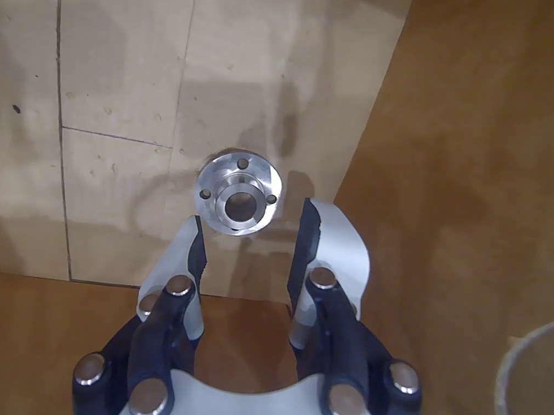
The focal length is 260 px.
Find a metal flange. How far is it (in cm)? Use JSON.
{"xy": [239, 198], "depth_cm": 16.8}
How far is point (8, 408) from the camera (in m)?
0.117
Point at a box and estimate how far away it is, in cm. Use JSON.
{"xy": [459, 134], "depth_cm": 9.9}
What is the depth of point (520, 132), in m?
0.077
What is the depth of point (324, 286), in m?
0.087
